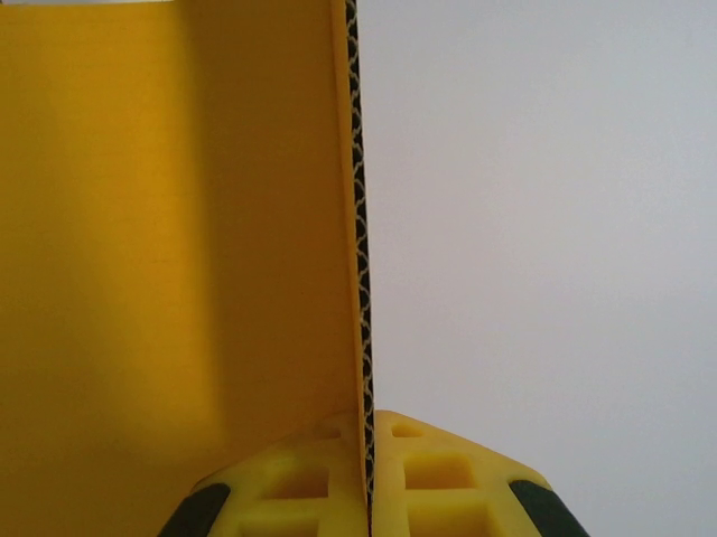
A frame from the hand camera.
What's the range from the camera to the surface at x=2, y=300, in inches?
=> 3.2 inches
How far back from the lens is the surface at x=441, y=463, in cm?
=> 7.2 centimetres
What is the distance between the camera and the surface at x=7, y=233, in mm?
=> 81 millimetres
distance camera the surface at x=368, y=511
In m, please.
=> 0.062 metres
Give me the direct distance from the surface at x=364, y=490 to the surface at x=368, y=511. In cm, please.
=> 0.3 centimetres
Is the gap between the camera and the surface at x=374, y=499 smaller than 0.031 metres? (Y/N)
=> N
